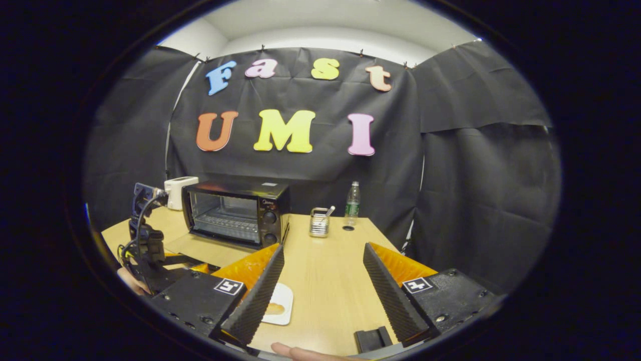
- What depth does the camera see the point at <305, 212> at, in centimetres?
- Roughly 95.1 cm from the viewpoint.
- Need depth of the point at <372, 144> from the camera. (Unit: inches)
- 36.3 in from the camera.
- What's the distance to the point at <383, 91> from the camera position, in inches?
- The depth is 35.6 in.
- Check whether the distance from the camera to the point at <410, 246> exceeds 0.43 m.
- yes
